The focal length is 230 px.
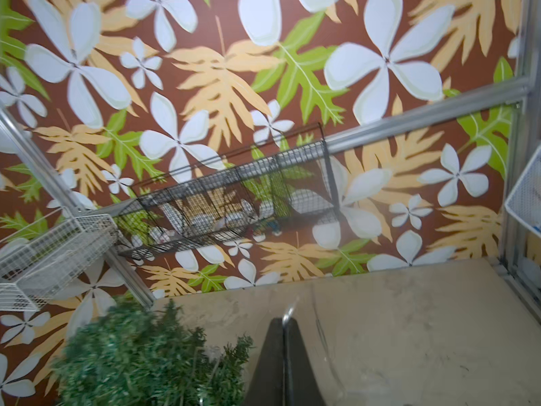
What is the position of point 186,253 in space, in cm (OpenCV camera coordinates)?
(-29.0, 16.5, 80.9)

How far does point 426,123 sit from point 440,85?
7.0 centimetres

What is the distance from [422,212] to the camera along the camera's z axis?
55.8cm

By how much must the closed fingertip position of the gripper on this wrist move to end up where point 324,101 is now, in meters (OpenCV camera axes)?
(0.110, -0.252, 0.386)

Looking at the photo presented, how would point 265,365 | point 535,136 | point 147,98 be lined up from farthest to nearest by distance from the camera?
point 147,98 → point 535,136 → point 265,365

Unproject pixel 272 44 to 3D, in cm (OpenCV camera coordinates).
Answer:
(0.5, -29.2, 45.0)

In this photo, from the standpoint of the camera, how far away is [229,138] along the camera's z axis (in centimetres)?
56.7

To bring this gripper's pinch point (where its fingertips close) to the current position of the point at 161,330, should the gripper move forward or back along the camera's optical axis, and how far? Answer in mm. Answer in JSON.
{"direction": "forward", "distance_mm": 161}

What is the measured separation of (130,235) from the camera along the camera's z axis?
2.690 ft

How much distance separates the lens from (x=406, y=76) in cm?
42.9

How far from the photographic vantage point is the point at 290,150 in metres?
0.518

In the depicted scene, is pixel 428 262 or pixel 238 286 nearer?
pixel 428 262

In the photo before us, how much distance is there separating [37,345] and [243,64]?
87.5cm

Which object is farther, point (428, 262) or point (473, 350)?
point (428, 262)

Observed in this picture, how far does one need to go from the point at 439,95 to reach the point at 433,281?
41.1 cm

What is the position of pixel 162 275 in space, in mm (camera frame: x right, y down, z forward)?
(-410, 259, 895)

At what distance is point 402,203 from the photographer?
55.7 centimetres

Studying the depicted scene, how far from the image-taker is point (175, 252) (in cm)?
81.6

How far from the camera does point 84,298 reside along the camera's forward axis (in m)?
0.774

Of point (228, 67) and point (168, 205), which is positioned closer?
point (228, 67)

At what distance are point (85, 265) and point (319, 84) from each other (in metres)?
0.740

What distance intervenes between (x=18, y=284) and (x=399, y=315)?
0.874 m

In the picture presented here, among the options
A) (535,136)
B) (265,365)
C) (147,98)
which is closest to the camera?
(265,365)

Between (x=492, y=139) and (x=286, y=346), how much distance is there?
612 mm

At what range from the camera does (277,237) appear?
0.691 metres

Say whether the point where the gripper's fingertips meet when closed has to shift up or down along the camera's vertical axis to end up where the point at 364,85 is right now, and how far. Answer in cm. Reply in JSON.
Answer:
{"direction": "up", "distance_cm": 27.3}

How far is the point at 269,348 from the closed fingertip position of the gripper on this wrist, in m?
0.021
